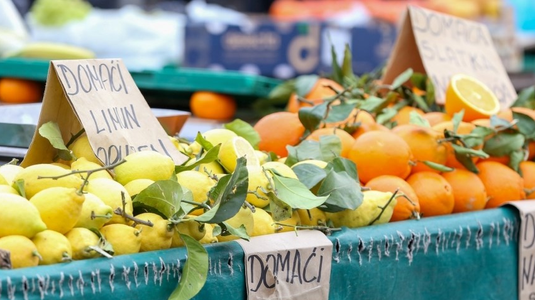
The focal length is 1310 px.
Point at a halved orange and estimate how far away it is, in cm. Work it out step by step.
Location: (470, 98)
Opposite edges: (448, 88), (498, 110)
Size in pixels = sqrt((498 - 448)^2 + (110 - 88)^2) = 55 px
Real size ≈ 8.0 cm
Depth = focal length * real size / size in pixels = 1310 * 8.0 / 55 = 190.5 cm
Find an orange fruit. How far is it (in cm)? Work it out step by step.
Location: (380, 155)
Opposite edges: (349, 153), (410, 157)
Size in pixels = sqrt((410 - 349)^2 + (157 - 153)^2) = 61 px
Real size ≈ 7.7 cm
Depth = focal length * real size / size in pixels = 1310 * 7.7 / 61 = 165.4 cm
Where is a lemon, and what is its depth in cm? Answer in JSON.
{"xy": [9, 215], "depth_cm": 128.6}
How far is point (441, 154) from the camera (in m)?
1.70
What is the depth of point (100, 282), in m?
1.30
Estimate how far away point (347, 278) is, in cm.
149.8
